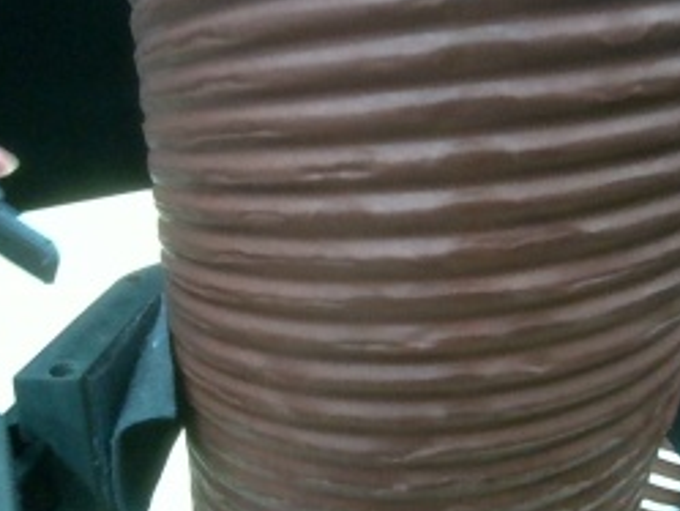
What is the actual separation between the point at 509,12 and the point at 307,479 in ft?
0.16

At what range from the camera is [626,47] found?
4.5 centimetres

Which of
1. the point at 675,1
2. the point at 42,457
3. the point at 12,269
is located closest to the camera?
the point at 675,1

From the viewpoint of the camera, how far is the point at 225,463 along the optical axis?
0.221 ft

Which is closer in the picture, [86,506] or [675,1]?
[675,1]

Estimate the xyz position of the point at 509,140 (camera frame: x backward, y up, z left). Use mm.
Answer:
(-46, 9, -13)

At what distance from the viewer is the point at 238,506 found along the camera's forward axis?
0.07 m

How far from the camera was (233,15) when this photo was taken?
0.159 feet

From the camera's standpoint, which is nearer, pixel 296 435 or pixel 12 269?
pixel 296 435

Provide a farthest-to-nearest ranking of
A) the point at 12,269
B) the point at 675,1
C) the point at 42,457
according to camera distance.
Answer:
the point at 12,269 → the point at 42,457 → the point at 675,1

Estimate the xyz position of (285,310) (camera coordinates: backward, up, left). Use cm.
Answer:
(-5.5, -0.5, 0.5)

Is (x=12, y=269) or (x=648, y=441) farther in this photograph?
(x=12, y=269)

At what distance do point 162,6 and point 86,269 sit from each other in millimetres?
479

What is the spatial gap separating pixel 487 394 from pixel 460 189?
20 mm

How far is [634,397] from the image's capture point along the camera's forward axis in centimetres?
6.1

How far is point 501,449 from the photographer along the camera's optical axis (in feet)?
0.19

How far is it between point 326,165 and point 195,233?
1.8cm

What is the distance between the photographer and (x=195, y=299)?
63mm

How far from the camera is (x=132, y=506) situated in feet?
0.23

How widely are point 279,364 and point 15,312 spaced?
43.4cm

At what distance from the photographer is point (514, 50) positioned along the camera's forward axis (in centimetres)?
4.4

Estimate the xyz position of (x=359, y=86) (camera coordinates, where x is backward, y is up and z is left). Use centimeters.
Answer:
(-4.6, 1.3, -0.2)
